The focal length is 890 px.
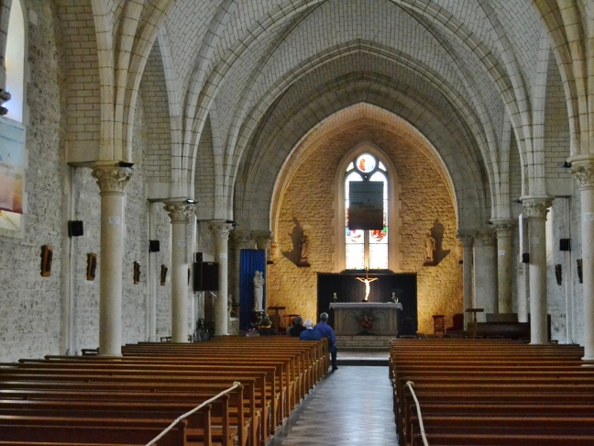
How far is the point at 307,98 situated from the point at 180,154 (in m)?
11.4

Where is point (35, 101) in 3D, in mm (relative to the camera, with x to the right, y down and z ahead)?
(-4675, -2170, 15841)

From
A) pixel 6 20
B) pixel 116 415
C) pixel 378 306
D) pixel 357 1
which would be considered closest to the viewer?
pixel 116 415

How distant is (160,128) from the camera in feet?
71.6

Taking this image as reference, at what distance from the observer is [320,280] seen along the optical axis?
1487 inches

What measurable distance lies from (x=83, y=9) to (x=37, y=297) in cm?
527

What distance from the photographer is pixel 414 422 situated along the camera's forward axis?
6968mm

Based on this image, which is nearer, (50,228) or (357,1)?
(50,228)

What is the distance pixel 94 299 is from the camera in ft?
61.7

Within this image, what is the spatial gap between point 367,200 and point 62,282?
22542 mm

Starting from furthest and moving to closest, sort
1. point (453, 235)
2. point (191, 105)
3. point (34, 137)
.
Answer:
1. point (453, 235)
2. point (191, 105)
3. point (34, 137)

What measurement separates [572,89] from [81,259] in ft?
33.0

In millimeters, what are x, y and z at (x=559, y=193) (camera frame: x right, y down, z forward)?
(6397, -726, 21587)

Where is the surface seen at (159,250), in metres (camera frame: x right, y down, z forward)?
(-3.66, 0.75, 23.68)

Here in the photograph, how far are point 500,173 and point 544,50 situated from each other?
8.38m

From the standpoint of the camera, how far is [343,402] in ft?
51.7

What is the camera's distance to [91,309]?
18.6m

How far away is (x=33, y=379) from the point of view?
33.7 ft

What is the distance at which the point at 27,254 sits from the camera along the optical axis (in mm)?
15380

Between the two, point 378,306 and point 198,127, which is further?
point 378,306

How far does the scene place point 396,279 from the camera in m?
37.5

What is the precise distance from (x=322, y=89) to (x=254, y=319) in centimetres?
866

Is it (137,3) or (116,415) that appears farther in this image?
(137,3)
